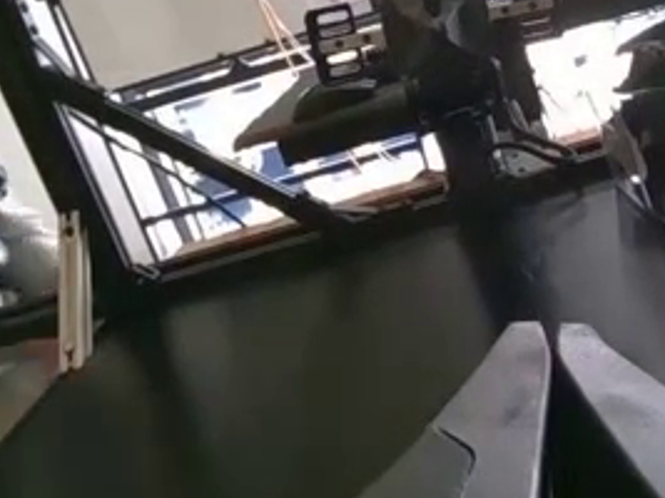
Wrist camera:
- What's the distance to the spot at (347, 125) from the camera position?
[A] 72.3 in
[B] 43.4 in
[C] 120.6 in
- B
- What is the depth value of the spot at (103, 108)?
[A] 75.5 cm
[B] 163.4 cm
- A
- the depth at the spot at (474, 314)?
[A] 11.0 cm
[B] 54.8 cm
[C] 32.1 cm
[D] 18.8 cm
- B
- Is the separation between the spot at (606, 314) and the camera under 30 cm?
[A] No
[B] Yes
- A
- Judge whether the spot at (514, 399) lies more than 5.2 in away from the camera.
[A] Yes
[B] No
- B
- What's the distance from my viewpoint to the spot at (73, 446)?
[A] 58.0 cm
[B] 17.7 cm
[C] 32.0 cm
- A
